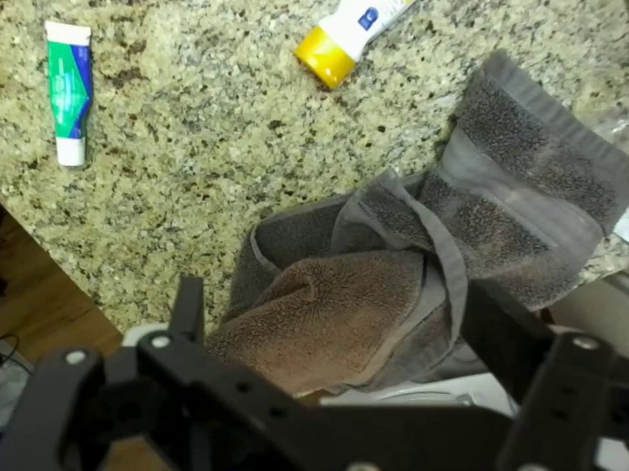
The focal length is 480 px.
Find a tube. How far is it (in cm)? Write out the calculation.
Position in the image: (68, 38)
Endpoints: (49, 94), (91, 93)
Size in the image = sqrt((91 - 49)**2 + (94 - 93)**2) = 42 px
Actual size ~ 3.5 cm
Depth = focal length * actual size / size in the image = 480 * 3.5 / 42 = 40.0 cm
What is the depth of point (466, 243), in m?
0.402
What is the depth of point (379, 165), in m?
0.435
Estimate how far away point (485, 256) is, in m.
0.402
